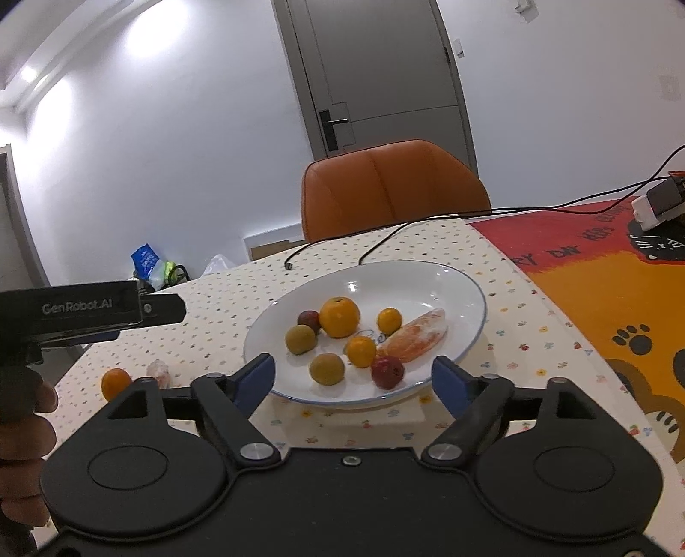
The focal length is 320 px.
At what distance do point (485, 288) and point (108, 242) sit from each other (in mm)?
2468

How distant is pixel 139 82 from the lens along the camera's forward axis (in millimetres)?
1413

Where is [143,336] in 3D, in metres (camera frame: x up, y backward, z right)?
(-0.086, -0.439, -0.340)

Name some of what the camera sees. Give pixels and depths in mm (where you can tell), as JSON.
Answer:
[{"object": "charger", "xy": [659, 206]}, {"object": "white plate", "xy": [428, 271], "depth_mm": 323}, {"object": "red fruit", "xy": [388, 372], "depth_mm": 222}, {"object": "wrapped peeled orange", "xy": [415, 336], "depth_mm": 248}, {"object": "dark plum", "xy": [309, 319], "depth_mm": 308}]

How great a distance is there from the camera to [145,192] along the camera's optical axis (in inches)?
67.48

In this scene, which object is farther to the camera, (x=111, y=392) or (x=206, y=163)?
(x=206, y=163)

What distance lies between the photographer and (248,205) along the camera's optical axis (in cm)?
177.9

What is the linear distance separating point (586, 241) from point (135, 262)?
6.923 ft

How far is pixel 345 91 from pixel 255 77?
0.525 m

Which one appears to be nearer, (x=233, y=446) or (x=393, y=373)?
(x=233, y=446)

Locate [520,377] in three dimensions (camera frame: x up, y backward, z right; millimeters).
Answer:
(-69, -207, 125)

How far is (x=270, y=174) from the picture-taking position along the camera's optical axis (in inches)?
67.36

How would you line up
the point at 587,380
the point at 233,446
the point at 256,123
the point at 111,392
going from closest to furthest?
the point at 233,446
the point at 587,380
the point at 111,392
the point at 256,123

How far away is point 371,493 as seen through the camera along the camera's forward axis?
46 millimetres

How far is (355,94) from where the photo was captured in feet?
5.022

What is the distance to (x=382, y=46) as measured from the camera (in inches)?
55.44

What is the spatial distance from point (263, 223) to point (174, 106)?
3.168 feet

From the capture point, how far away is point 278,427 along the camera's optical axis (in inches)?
8.74
